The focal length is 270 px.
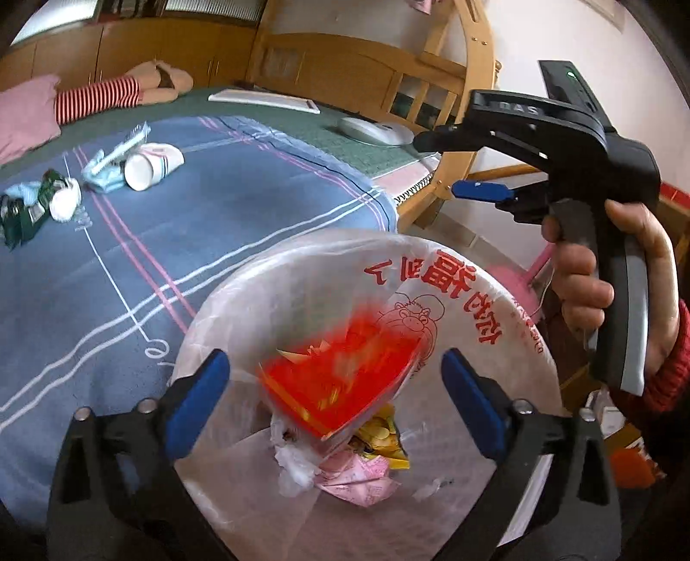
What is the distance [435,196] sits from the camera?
2.587 feet

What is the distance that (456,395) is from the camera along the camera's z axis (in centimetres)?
9.1

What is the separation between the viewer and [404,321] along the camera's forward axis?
0.267m

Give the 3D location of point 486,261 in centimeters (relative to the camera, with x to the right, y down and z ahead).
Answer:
(81.6, -9.1, 125.2)

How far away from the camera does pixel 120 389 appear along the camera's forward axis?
0.126 meters

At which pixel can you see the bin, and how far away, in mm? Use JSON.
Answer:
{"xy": [496, 301], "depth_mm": 212}

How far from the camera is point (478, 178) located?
42.85 inches

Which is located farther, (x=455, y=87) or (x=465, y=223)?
(x=465, y=223)

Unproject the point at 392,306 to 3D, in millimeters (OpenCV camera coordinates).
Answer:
(59, 28, 263)

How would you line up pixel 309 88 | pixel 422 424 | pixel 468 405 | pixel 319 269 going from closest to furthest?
pixel 468 405, pixel 319 269, pixel 422 424, pixel 309 88

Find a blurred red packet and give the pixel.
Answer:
(341,384)

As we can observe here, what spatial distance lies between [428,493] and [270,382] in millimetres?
211

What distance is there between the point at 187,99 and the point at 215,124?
561mm

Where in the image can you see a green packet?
[25,211]

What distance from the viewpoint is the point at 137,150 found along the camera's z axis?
0.266 meters

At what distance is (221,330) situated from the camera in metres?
0.154

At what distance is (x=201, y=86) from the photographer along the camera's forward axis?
115.9cm

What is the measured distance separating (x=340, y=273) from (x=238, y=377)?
12.1 cm

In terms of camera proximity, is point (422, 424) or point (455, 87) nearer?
point (422, 424)

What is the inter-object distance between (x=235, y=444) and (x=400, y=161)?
0.767 meters

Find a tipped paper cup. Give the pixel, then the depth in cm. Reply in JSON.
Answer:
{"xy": [151, 166], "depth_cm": 26.5}

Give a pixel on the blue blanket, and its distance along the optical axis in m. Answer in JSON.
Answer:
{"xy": [215, 225], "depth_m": 0.265}
